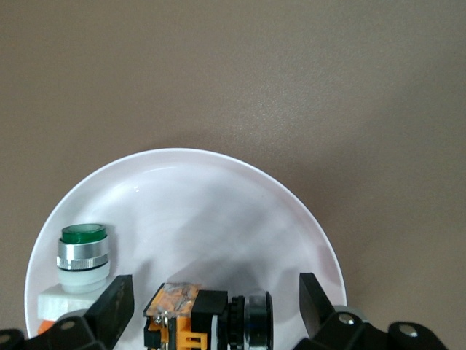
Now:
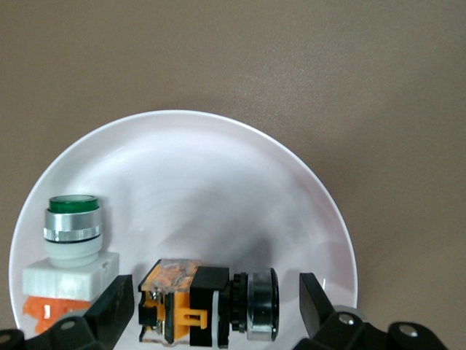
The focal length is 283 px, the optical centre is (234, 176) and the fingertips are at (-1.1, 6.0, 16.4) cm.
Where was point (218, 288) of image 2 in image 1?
[217, 312]
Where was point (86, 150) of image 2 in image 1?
[94, 184]
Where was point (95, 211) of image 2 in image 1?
[103, 240]
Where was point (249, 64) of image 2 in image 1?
[243, 101]
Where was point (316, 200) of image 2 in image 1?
[305, 225]
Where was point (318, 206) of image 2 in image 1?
[307, 230]
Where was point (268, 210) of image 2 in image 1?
[262, 235]
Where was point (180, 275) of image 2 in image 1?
[182, 299]
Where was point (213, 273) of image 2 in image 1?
[213, 296]
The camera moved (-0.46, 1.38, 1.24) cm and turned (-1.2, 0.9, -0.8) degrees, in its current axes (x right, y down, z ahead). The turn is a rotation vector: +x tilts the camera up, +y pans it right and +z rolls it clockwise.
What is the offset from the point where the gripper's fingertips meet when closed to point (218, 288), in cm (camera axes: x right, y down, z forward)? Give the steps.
In image 1: (217, 312)
Lens distortion: small
Without the rotation = (217, 312) rotated by (1.2, -0.9, 0.8) degrees = (211, 305)
Shift in y = 305 − 288 = 17 px
Pixels from centre = 305 − 176 = 129 px
Depth = (focal length × move down − pixels from centre × move ahead) / shift = (283 × 1.38 − 129 × 1.24) / 17 = (390.54 − 159.96) / 17 = 230.58 / 17 = 13.6 cm
Right of the camera = (x − centre x) × depth / focal length = (218 − 234) × 13.6 / 283 = -0.8 cm
Down from the camera = (y − centre y) × depth / focal length = (288 − 176) × 13.6 / 283 = 5.4 cm
From the fingertips = (right, down, depth) − fingertips = (-0.8, 5.4, 13.6) − (-1.1, 6.0, 16.4) = (0.3, -0.6, -2.8) cm
If I closed now, would that point be between the fingertips? maybe
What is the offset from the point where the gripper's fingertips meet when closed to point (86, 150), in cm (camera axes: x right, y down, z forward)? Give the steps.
In image 1: (94, 184)
Lens distortion: small
Without the rotation = (94, 184) rotated by (1.2, -0.9, 0.8) degrees = (88, 176)
Shift in y = 176 − 150 = 26 px
Pixels from centre = 176 − 176 = 0 px
Depth = (focal length × move down − pixels from centre × move ahead) / shift = (283 × 1.38 − 0 × 1.24) / 26 = (390.54 − 0) / 26 = 390.54 / 26 = 15.0 cm
Right of the camera = (x − centre x) × depth / focal length = (86 − 234) × 15.0 / 283 = -7.8 cm
Down from the camera = (y − centre y) × depth / focal length = (150 − 176) × 15.0 / 283 = -1.4 cm
From the fingertips = (right, down, depth) − fingertips = (-7.8, -1.4, 15.0) − (-1.1, 6.0, 16.4) = (-6.7, -7.4, -1.4) cm
If I closed now, would that point be between the fingertips? no
